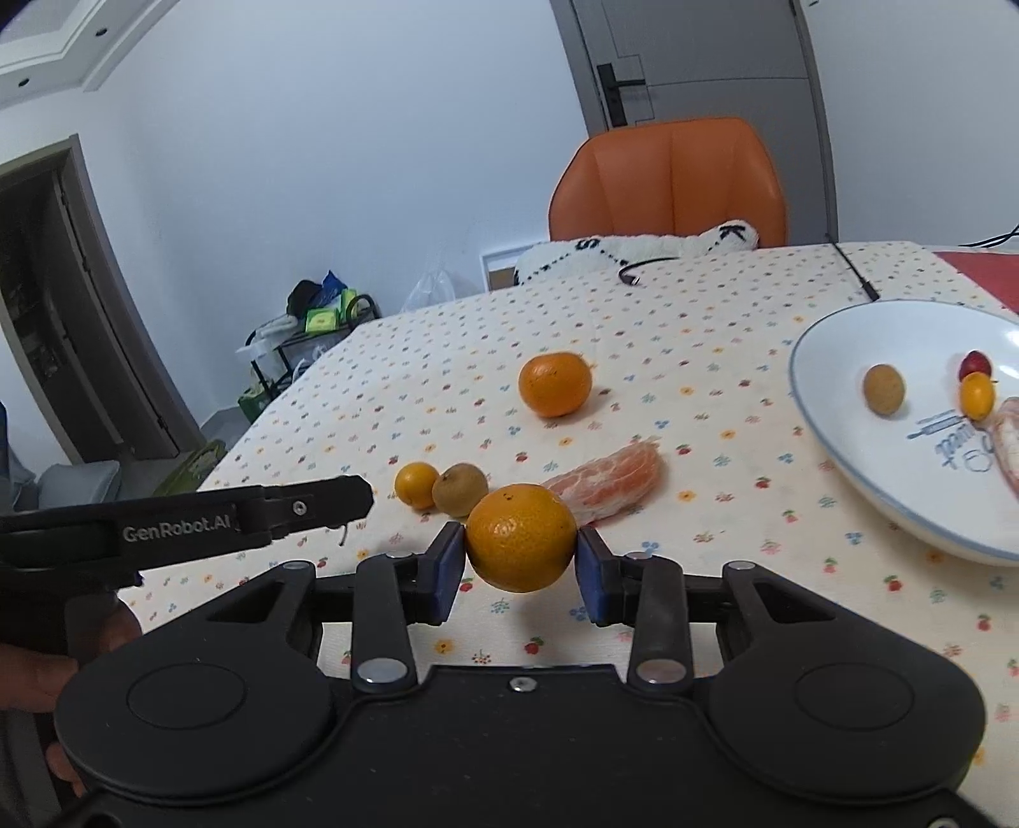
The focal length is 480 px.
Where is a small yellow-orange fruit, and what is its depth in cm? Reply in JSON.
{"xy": [416, 485], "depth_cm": 24.0}
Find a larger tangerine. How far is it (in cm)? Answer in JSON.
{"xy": [555, 385], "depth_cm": 26.9}
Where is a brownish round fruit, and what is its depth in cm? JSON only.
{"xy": [460, 489], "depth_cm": 22.5}
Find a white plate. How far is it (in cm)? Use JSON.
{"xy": [841, 408], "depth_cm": 20.2}
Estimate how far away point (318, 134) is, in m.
1.508
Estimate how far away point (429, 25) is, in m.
1.233
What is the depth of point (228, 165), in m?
1.592
